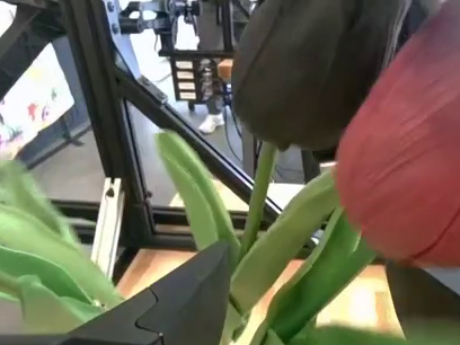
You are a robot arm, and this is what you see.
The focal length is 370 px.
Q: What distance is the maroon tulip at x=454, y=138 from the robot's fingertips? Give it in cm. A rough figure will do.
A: My estimate: 6 cm.
